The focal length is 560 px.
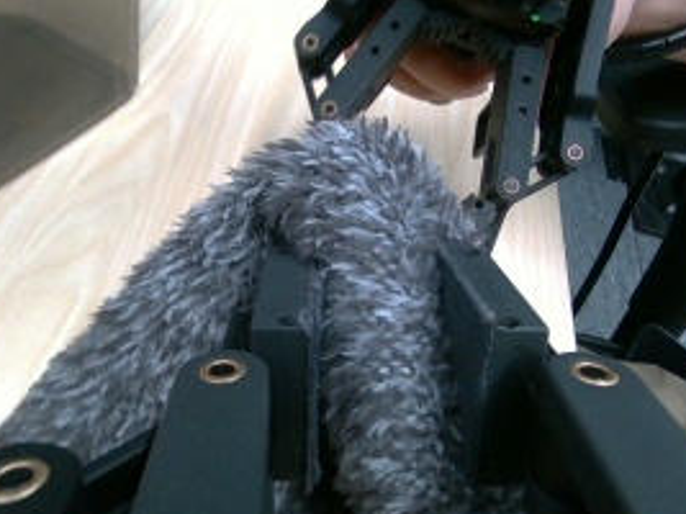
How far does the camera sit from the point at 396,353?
0.293 feet

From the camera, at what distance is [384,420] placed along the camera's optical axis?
85 millimetres

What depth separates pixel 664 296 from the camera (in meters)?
0.497

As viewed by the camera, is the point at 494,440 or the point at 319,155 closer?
the point at 494,440

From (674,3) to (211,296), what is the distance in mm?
267

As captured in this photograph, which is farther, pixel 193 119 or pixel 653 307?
pixel 653 307

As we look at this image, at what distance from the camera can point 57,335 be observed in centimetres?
22.8

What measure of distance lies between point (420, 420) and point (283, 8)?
38.6 centimetres

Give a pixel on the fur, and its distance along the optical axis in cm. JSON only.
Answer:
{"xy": [345, 194], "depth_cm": 10.5}

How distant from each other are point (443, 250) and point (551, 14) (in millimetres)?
108

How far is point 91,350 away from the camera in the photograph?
109 mm

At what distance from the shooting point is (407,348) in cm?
9.0

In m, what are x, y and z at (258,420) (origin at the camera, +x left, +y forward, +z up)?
(0.010, 0.064, -0.019)

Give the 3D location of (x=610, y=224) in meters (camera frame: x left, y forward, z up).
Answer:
(-0.631, 1.337, 0.077)

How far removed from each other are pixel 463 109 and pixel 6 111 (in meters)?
0.266

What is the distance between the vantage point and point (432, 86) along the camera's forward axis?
22.4 cm

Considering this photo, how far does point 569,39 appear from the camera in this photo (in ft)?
0.581

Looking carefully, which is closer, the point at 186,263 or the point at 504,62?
the point at 186,263
